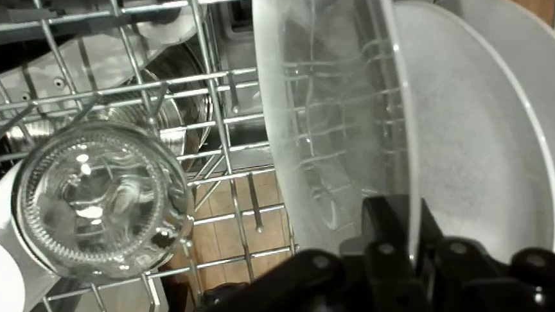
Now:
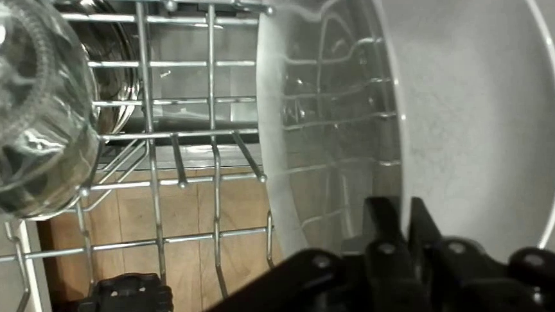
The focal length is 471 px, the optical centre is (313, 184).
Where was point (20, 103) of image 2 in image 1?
[145, 215]
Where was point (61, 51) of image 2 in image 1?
[168, 170]
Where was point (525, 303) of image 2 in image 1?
on the gripper
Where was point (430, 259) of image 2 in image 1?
on the gripper
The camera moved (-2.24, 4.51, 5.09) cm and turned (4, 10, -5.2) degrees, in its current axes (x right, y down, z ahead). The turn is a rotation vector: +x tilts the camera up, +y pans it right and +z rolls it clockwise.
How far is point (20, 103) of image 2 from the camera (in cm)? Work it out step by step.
Same point in image 1: (145, 215)
Lens distortion: small
Without the rotation = (145, 215) rotated by (-4, -10, 5.2) degrees = (40, 232)
Parallax in y = 232 - 103 = 129 px
Pixels from centre = 232 - 184 = 48 px
Depth = (focal length × move down - pixels from centre × move ahead) / parallax = (471 × 4.51 - 48 × 5.09) / 129 = (2124.21 - 244.32) / 129 = 1879.89 / 129 = 14.6 cm
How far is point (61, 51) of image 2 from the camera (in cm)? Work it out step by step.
Same point in image 1: (168, 170)
Lens distortion: small
Without the rotation = (168, 170) rotated by (-4, -10, 5.2) degrees = (73, 185)
Parallax in y = 185 - 51 = 134 px
Pixels from centre = 185 - 184 = 1 px
Depth = (focal length × move down - pixels from centre × move ahead) / parallax = (471 × 4.51 - 1 × 5.09) / 134 = (2124.21 - 5.09) / 134 = 2119.12 / 134 = 15.8 cm
